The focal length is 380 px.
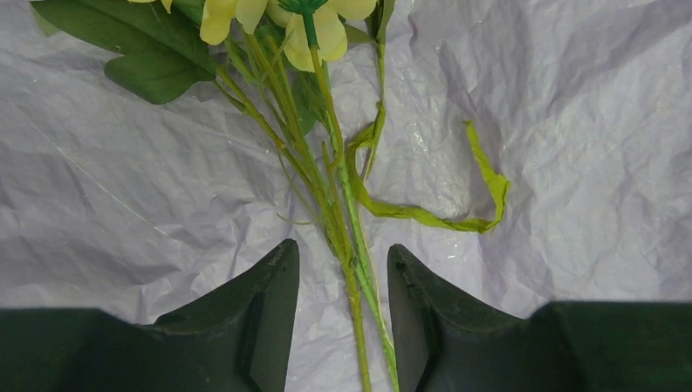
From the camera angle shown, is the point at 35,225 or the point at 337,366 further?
the point at 337,366

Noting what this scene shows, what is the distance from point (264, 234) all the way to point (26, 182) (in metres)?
0.11

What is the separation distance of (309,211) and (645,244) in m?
0.19

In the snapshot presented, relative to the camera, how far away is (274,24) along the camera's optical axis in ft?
0.47

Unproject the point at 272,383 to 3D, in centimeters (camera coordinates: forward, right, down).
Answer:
(9.3, -1.8, 4.7)

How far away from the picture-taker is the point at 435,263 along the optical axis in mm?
265

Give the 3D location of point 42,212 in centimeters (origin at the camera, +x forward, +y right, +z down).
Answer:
(16.3, -13.3, 0.7)

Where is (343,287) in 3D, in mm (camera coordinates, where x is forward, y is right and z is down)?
(238, -2, 58)

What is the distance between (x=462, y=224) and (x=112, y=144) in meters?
0.21

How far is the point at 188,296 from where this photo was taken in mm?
193

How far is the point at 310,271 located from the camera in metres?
0.23

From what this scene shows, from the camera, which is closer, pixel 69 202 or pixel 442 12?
pixel 69 202

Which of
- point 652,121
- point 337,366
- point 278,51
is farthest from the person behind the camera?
point 337,366

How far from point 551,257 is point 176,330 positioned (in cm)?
23.7

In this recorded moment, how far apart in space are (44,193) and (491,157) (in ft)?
0.75

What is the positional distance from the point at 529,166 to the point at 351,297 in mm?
132

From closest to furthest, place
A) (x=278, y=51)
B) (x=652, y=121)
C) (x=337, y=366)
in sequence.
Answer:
(x=278, y=51) → (x=652, y=121) → (x=337, y=366)

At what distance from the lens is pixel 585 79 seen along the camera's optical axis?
188 mm

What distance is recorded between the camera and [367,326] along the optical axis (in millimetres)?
253

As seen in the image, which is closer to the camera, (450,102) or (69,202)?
(69,202)

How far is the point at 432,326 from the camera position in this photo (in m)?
0.07

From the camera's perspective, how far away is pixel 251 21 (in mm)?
127

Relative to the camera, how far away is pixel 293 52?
14.7cm
